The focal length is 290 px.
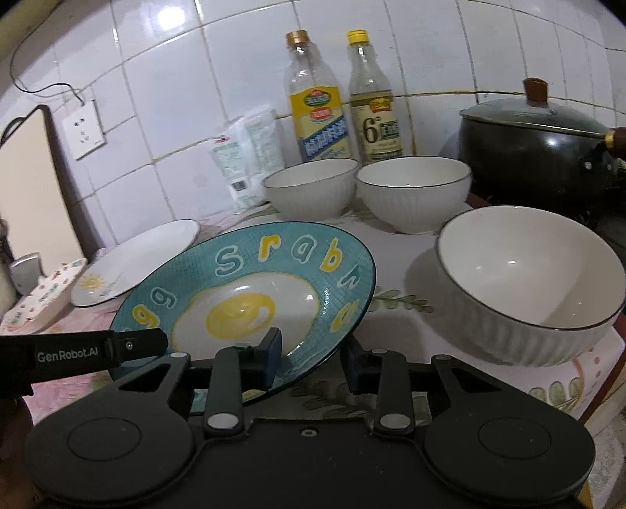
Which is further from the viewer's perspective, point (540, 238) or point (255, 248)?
point (255, 248)

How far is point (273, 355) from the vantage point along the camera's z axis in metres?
0.113

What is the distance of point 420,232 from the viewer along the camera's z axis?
270 millimetres

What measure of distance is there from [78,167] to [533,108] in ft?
2.504

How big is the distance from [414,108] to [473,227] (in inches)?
14.65

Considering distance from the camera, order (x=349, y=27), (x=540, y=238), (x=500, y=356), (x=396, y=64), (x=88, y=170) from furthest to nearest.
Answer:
(x=88, y=170) → (x=396, y=64) → (x=349, y=27) → (x=540, y=238) → (x=500, y=356)

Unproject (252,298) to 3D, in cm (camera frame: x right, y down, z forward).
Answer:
(-4.2, 2.1, 21.7)

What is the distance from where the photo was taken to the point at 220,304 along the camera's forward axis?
22.0cm

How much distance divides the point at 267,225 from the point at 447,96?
1.402 feet

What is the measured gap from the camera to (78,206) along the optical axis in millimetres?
452

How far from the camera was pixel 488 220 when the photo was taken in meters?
0.165

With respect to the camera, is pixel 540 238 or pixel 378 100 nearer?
pixel 540 238

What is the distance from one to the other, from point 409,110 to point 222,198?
361 millimetres

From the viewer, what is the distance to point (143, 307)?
0.211 m

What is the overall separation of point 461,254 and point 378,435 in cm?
13.6

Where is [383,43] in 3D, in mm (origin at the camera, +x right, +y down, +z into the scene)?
(125, -378, 362)

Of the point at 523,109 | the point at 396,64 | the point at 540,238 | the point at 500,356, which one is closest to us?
the point at 500,356

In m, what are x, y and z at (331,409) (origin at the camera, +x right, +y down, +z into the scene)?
(0.013, 0.073, 0.143)

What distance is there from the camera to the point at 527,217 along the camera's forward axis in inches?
6.09

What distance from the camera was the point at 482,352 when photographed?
145 millimetres

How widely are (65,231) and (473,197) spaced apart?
27.25 inches

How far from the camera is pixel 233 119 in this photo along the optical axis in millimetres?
418

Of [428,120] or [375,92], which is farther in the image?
[428,120]
